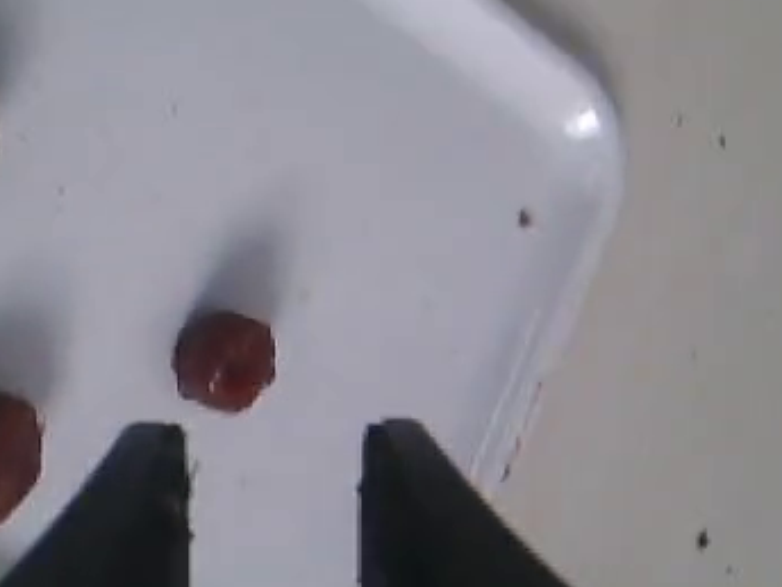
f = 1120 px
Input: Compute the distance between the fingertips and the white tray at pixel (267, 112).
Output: 0.166 metres
